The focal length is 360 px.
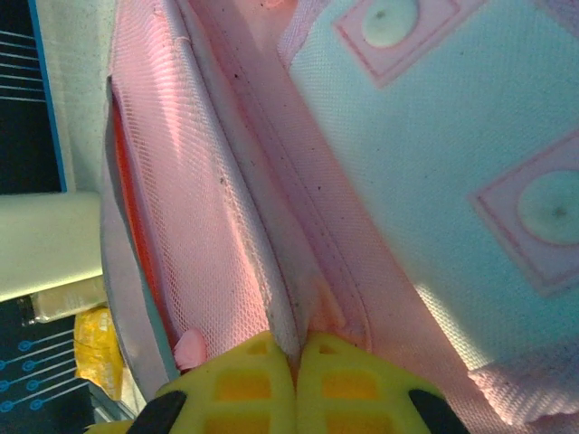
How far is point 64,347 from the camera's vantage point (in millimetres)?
659

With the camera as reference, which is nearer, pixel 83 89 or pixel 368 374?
pixel 368 374

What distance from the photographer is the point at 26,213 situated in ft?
1.385

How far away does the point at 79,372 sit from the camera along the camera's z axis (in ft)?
1.777

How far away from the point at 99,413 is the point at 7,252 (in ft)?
1.360

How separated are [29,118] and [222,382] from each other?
73.6 centimetres

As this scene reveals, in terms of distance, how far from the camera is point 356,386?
7.0cm

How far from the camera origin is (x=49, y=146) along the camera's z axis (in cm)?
63.7

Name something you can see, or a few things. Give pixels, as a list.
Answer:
- mesh panel (181, 181)

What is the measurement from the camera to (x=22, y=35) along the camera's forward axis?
606 mm

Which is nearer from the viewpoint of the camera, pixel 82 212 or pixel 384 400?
pixel 384 400

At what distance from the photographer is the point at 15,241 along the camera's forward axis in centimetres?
41.5

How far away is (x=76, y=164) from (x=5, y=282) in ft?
0.685

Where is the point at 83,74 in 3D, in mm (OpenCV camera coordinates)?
(-276, -195, 468)

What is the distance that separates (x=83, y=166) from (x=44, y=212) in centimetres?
11.2

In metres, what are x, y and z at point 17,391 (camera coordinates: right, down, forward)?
(-0.476, 0.299, 0.611)

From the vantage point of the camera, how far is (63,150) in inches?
22.82
